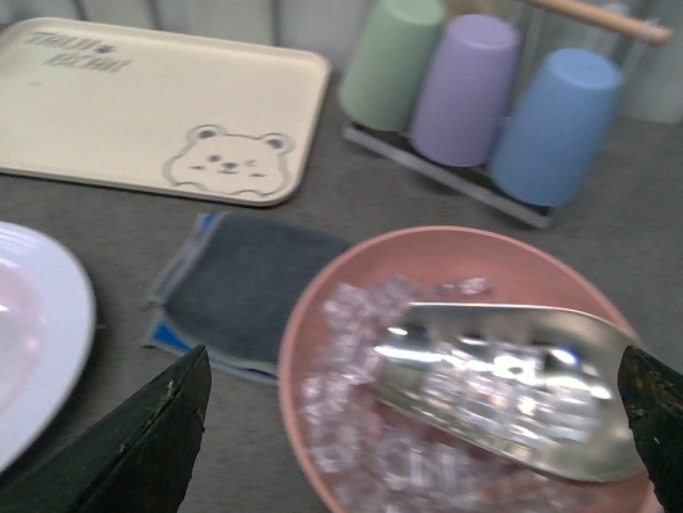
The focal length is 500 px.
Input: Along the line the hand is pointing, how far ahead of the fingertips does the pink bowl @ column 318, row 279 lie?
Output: about 16.1 cm
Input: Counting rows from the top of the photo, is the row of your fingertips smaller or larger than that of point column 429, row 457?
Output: smaller
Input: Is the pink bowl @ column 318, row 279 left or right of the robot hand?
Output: left
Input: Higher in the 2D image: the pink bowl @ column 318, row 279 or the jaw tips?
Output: the pink bowl @ column 318, row 279
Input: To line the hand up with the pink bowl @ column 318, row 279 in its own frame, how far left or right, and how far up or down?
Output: left 3.3 cm / down 8.8 cm
